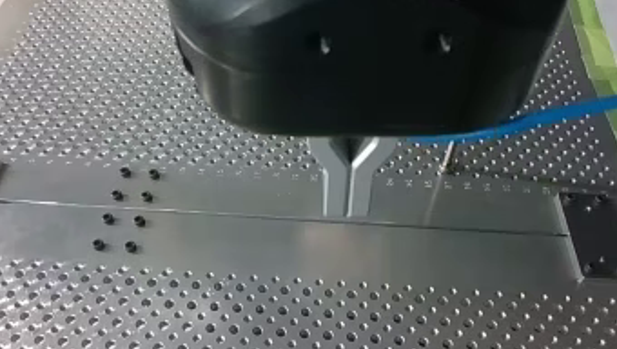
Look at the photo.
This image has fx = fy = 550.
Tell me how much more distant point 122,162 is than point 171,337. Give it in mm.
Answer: 123 mm
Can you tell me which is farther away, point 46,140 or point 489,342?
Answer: Point 46,140
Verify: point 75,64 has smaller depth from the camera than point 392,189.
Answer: No
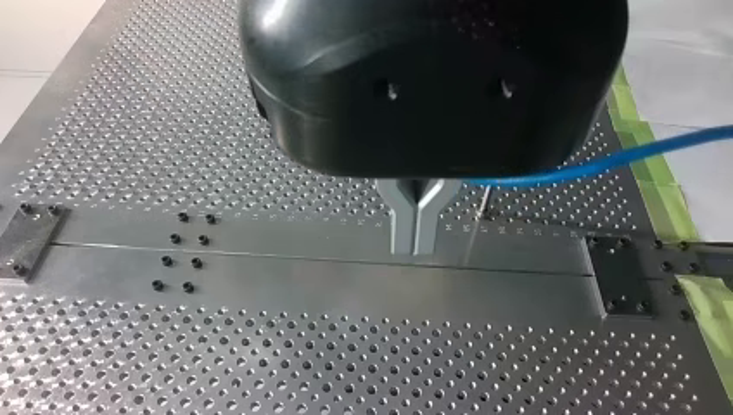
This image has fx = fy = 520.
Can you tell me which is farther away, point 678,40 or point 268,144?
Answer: Point 678,40
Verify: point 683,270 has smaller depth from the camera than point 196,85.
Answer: Yes
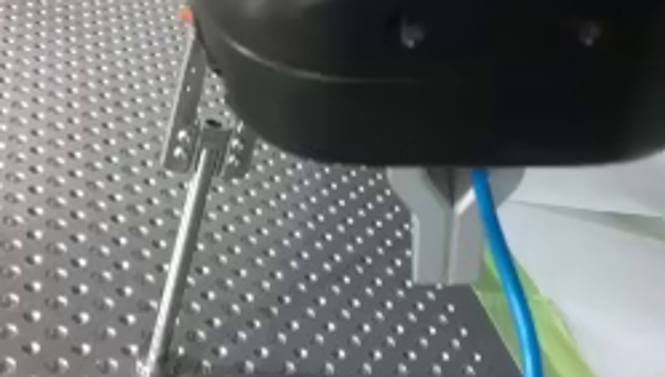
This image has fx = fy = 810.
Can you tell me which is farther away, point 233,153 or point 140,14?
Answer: Point 140,14
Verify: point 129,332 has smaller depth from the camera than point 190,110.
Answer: No
